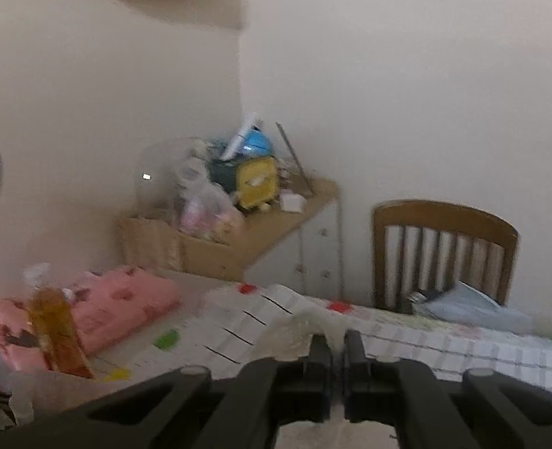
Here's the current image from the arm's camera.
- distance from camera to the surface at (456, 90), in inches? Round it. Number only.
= 44
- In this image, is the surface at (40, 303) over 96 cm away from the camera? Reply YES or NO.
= NO
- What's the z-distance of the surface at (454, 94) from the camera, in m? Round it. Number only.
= 1.12
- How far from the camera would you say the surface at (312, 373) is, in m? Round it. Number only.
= 0.10
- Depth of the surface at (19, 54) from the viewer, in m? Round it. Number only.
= 0.70
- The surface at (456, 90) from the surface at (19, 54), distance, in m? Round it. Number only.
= 1.11
